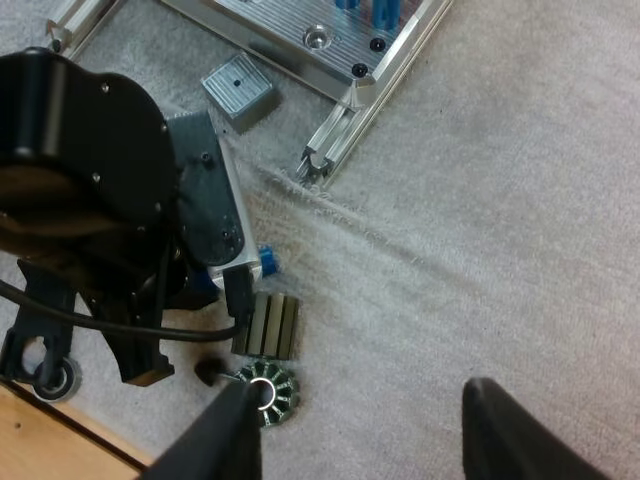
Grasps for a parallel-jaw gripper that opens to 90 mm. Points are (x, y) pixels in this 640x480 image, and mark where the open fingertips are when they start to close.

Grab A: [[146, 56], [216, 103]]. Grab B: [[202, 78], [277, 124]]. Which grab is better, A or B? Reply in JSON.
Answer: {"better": "B", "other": "finger_hits_object"}

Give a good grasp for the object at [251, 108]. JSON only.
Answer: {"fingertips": [[202, 70], [266, 141]]}

